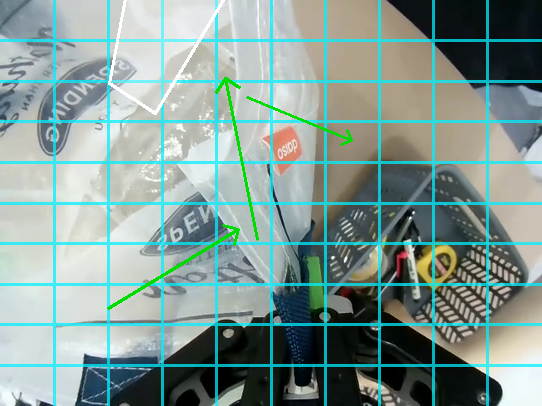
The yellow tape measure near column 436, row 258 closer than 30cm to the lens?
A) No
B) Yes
A
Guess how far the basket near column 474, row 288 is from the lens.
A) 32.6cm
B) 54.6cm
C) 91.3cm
A
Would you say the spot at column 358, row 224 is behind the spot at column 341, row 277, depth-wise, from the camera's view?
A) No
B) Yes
B
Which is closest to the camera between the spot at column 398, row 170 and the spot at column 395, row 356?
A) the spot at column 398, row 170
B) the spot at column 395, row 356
B
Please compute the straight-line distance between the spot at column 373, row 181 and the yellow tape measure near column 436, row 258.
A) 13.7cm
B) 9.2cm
A
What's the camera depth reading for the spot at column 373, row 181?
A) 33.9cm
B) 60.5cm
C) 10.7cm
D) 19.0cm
A
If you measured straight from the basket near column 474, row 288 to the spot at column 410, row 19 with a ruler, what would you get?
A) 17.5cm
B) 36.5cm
B
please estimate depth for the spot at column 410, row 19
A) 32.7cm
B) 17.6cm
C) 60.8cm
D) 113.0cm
A
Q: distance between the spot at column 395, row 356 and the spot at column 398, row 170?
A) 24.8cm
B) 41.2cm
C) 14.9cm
A
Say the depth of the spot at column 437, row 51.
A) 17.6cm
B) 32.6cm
B
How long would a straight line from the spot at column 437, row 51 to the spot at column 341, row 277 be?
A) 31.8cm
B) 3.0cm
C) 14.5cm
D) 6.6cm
A
